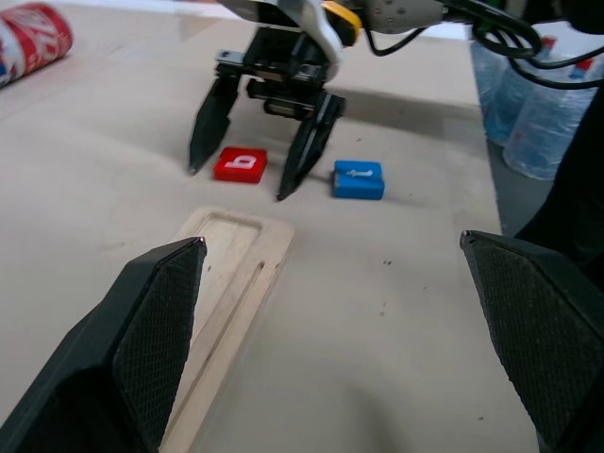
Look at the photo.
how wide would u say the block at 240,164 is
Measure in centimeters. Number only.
3.2
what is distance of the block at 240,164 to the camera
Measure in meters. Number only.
0.245
